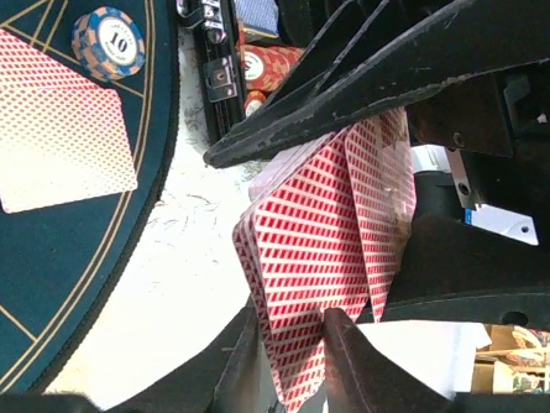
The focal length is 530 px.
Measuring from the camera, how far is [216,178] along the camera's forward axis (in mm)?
421

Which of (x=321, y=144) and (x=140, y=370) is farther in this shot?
(x=140, y=370)

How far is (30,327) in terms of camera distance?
0.920 ft

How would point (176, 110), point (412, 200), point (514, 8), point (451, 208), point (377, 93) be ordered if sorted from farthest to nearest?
1. point (451, 208)
2. point (176, 110)
3. point (412, 200)
4. point (377, 93)
5. point (514, 8)

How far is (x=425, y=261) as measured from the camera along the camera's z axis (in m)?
0.188

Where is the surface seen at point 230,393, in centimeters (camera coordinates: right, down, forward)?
(-0.7, 2.9, 8.2)

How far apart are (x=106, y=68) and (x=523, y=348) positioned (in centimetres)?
352.7

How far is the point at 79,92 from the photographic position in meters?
0.322

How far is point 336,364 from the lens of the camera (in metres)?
0.103

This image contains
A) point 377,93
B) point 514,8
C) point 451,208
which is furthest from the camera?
point 451,208

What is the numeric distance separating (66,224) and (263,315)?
0.212 metres

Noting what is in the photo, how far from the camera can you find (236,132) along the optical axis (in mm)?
173

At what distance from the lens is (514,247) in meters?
0.177

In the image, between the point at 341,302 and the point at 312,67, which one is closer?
the point at 341,302

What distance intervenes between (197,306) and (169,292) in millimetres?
30

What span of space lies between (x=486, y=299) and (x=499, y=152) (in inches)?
1.90

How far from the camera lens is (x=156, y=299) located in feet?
1.174

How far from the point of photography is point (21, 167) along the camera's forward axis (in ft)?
0.942

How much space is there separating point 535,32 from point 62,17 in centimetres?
27.9

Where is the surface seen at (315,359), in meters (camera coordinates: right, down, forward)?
(0.011, 0.042, 0.142)

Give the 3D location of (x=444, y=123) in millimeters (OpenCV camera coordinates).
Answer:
(60, -29, 188)

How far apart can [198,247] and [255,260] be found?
27.7 cm

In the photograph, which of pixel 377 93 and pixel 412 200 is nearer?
pixel 377 93
